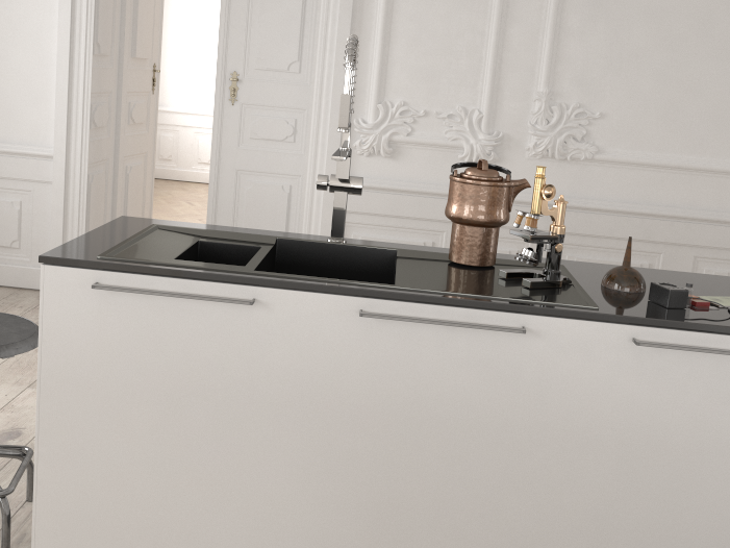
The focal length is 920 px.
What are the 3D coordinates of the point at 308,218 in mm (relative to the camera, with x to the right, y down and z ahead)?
(-308, -306, 5012)

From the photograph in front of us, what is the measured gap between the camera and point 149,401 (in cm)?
217

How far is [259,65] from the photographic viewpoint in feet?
17.8

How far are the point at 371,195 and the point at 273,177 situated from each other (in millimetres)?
861

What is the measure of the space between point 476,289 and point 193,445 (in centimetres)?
77

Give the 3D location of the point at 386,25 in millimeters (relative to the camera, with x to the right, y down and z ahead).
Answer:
(115, -1304, 4781)

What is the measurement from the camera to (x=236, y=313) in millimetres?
2111

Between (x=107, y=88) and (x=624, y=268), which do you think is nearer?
(x=624, y=268)

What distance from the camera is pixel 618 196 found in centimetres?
493

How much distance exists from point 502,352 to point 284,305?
505 millimetres

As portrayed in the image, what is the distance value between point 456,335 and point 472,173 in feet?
1.76

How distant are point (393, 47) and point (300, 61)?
804 millimetres

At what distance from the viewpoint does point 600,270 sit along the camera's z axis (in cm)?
258

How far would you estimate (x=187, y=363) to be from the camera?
214cm

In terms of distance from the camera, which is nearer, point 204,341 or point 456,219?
point 204,341

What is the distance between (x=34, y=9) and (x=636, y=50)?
3201 millimetres

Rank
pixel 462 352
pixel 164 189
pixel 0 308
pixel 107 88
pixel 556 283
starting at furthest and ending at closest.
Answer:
1. pixel 164 189
2. pixel 107 88
3. pixel 0 308
4. pixel 556 283
5. pixel 462 352

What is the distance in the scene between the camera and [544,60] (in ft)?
15.7

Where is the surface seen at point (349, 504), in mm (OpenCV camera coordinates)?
(-37, 542, 2196)

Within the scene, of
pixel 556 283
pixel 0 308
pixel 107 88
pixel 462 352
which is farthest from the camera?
pixel 107 88

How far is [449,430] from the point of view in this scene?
2.15m

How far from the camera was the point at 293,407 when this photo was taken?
2.15m

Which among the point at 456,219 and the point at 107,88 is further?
the point at 107,88
